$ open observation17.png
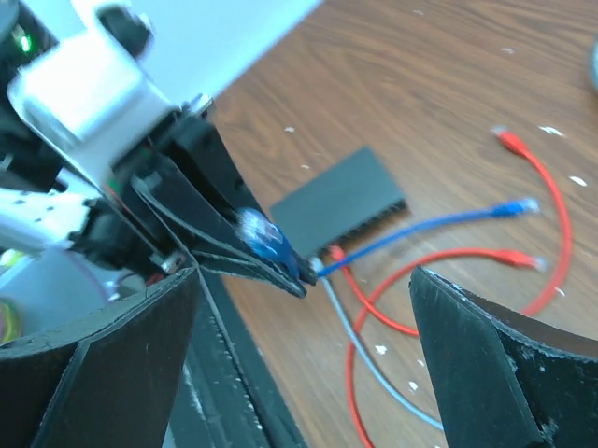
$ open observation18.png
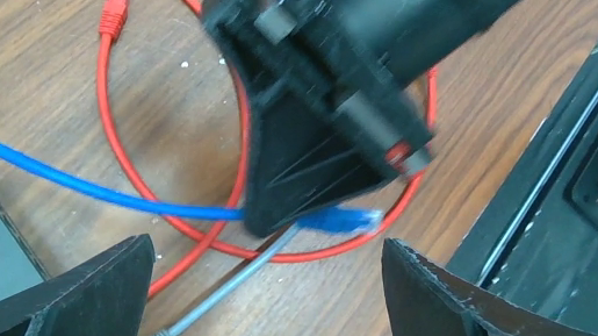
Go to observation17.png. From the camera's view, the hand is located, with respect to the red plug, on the left.
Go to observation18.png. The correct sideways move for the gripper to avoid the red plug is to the right.
